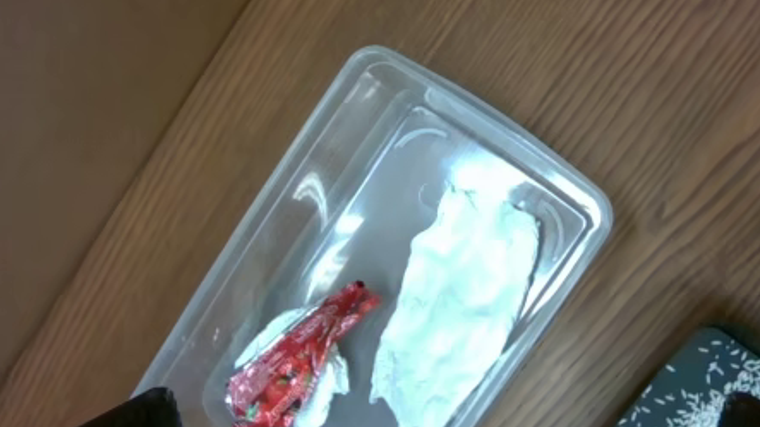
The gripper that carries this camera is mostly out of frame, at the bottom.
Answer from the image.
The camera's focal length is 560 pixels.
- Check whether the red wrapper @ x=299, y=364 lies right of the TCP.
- No.
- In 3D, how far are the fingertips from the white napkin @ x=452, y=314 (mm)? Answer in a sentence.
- The gap from the gripper tips to the white napkin @ x=452, y=314 is around 309 millimetres.
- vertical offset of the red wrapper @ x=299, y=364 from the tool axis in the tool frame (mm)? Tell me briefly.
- Move 191 millimetres down.
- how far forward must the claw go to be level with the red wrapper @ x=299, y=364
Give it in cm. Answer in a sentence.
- Only counting the approach direction, the red wrapper @ x=299, y=364 is forward of the fingertip plane by 24.8 centimetres.
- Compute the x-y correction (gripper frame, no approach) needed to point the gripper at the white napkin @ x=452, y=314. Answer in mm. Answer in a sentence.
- It's 2 millimetres right and 160 millimetres down in the gripper's frame.
